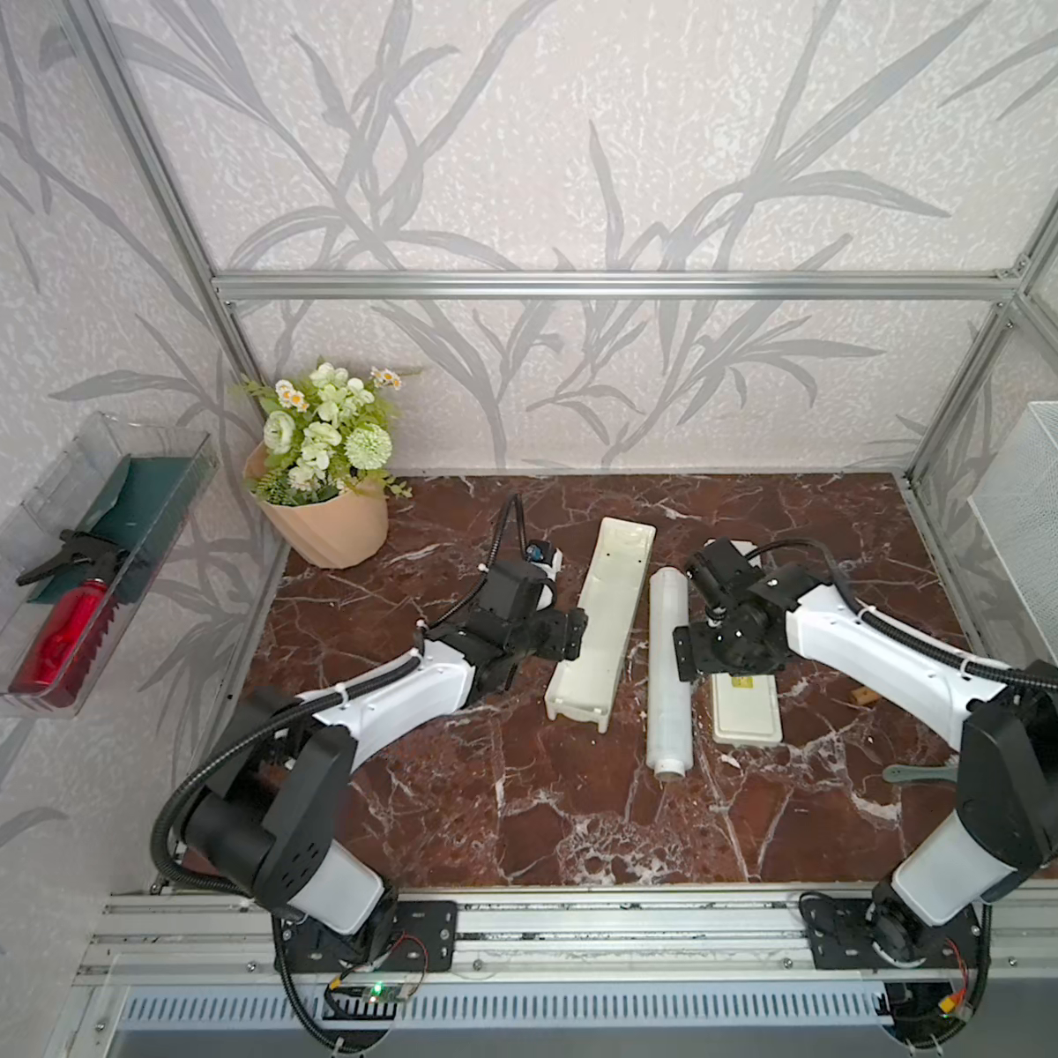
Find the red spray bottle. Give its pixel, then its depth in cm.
(70, 634), 59.6 cm
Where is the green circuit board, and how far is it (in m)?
(383, 991), 0.720 m
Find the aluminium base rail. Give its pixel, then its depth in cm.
(1039, 938), 76.4 cm
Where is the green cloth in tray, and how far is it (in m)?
(136, 516), 0.740 m
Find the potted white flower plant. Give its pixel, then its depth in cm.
(318, 465), 88.5 cm
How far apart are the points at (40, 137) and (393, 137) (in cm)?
37.2
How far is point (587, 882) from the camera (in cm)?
79.2
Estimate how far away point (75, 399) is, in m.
0.732
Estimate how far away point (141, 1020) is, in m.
0.704
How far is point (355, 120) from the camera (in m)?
0.814
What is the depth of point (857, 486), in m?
1.213
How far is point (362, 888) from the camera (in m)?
0.620
